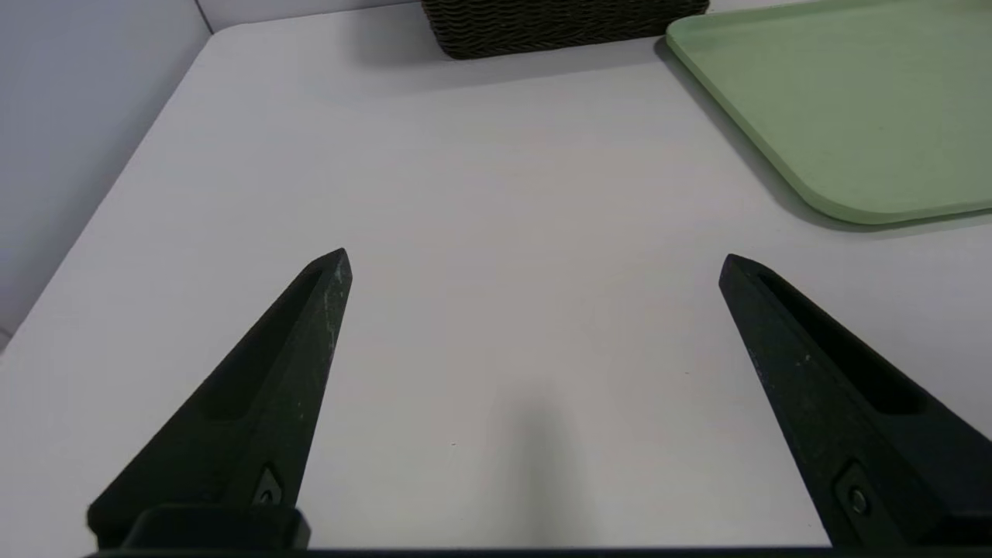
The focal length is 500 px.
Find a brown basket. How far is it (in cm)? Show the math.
Pixel: (483, 28)
Opposite edges: (432, 29), (665, 29)
Span in the image = 665 - 432 = 233 px
Real span ≈ 20.3 cm
Depth = focal length * real span / span in the image = 500 * 20.3 / 233 = 43.6 cm
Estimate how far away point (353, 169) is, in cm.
33.7
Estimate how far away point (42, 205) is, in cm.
30.8
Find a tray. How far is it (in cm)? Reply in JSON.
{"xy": [849, 80], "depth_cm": 36.3}
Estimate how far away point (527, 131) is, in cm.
35.1
